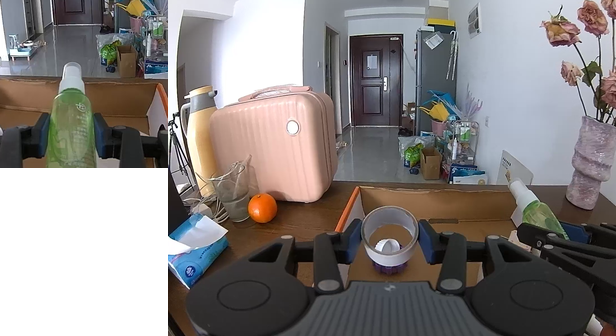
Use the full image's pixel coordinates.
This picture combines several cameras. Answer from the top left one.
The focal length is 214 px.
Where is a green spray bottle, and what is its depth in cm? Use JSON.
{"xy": [71, 133], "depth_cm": 11.7}
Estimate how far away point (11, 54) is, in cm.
295.3
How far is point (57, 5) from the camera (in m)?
4.721
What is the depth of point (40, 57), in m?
3.076
